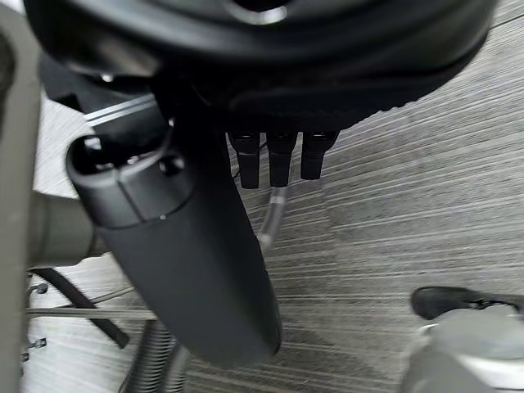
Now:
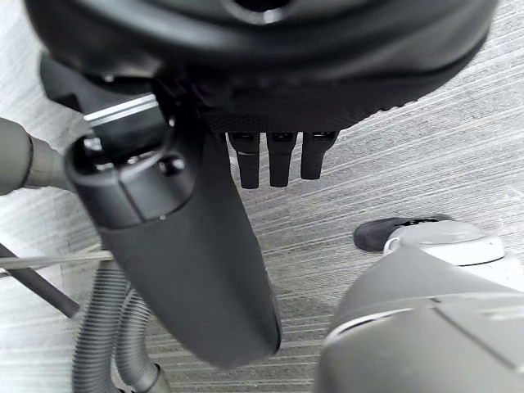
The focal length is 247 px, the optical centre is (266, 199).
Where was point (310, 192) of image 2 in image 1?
[362, 241]
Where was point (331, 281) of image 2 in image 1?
[379, 343]
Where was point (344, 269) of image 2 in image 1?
[395, 334]
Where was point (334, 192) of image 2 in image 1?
[390, 246]
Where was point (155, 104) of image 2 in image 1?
on the gripper
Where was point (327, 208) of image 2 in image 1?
[381, 262]
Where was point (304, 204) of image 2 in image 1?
[353, 253]
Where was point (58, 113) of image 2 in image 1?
hidden
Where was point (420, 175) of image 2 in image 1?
[499, 242]
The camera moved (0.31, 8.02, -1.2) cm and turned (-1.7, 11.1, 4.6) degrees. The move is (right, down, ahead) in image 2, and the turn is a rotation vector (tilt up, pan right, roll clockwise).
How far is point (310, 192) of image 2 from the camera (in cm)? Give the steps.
In image 1: (362, 241)
Lens distortion: small
With the camera's turn undone = (362, 241) rotated by (1.7, -11.1, -4.6) degrees = (312, 226)
Disparity in y = 226 − 192 = 34 px
Pixels from centre = 226 − 199 = 27 px
Depth = (focal length × move down − pixels from centre × move ahead) / disparity = (247 × 8.02 − 27 × (-1.2)) / 34 = (1980.94 − (-32.4)) / 34 = 2013.34 / 34 = 59.2 cm
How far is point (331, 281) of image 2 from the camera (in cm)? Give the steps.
In image 1: (379, 343)
Lens distortion: small
With the camera's turn undone = (379, 343) rotated by (1.7, -11.1, -4.6) degrees = (334, 317)
Disparity in y = 317 − 281 = 36 px
Pixels from centre = 317 − 199 = 118 px
Depth = (focal length × move down − pixels from centre × move ahead) / disparity = (247 × 8.02 − 118 × (-1.2)) / 36 = (1980.94 − (-141.6)) / 36 = 2122.54 / 36 = 59.0 cm
